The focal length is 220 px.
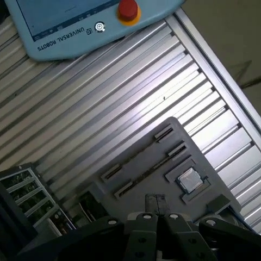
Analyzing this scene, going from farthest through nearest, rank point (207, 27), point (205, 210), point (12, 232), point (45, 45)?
point (207, 27) > point (205, 210) > point (45, 45) > point (12, 232)

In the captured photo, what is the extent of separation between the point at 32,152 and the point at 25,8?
23.3 cm

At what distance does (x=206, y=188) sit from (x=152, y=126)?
13.9 centimetres

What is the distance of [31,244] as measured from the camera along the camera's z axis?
10.53 inches

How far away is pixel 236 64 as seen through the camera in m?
0.945

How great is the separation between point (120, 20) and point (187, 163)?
0.819 feet

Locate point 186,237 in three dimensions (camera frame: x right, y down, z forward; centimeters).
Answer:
(2.3, 4.4, 8.7)

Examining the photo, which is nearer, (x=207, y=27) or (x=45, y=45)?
(x=45, y=45)

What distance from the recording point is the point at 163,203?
0.144 metres

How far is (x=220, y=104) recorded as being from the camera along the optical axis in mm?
366

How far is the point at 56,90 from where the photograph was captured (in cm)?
37.6

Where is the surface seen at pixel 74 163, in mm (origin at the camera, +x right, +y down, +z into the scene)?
(-97, 57, 377)

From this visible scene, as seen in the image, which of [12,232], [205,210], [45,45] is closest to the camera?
[12,232]

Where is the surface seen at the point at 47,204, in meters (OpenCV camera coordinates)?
(-0.133, 0.119, 0.347)

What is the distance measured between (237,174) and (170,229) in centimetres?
31.9

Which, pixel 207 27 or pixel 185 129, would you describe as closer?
pixel 185 129

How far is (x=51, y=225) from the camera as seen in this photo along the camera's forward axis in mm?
322

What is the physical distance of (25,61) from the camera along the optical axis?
379 mm

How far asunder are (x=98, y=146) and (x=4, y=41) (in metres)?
0.244

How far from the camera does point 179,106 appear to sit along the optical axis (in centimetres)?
36.9

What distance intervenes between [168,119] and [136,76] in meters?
0.092

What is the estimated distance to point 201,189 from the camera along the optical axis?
35.4 centimetres
